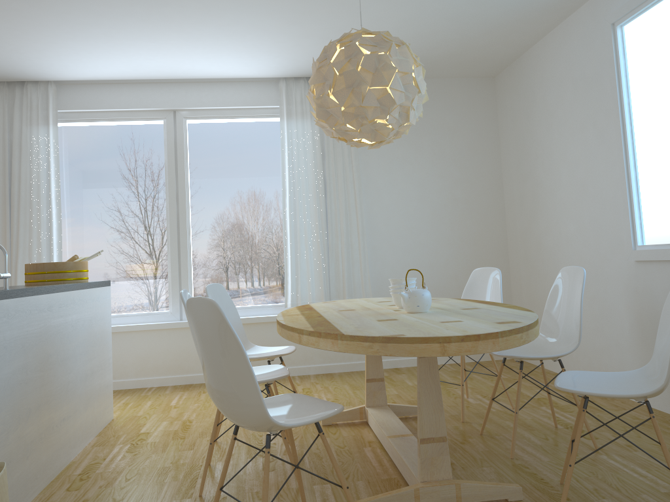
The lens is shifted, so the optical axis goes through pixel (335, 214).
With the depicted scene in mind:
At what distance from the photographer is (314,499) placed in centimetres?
244

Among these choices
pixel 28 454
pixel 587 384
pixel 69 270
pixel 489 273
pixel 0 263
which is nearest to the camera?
pixel 587 384

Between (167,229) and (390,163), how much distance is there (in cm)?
214

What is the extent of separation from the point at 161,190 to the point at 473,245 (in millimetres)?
2942

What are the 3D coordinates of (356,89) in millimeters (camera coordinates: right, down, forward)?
(104, -609, 2826)

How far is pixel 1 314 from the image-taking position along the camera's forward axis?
2377 mm

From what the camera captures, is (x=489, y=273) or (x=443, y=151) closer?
(x=489, y=273)

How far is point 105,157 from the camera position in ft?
17.2

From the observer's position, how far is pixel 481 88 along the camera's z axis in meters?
5.63

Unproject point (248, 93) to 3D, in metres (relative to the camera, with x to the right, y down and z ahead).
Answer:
(-0.80, -1.12, 5.35)

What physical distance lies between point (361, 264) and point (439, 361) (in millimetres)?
1160

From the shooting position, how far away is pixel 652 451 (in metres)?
2.78

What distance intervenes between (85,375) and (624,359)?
11.1 feet

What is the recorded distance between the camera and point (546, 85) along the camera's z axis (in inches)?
183

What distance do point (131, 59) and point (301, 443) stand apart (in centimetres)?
324

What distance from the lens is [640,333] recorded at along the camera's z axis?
11.9 feet

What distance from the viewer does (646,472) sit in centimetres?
254

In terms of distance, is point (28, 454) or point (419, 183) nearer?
point (28, 454)

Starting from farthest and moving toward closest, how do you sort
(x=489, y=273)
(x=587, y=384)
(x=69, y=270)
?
(x=489, y=273)
(x=69, y=270)
(x=587, y=384)

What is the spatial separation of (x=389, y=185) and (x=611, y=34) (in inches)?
91.0

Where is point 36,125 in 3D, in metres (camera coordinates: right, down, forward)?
(-2.59, -0.78, 5.03)

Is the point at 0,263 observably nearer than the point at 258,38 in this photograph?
No

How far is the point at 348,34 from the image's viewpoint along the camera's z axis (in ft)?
9.97
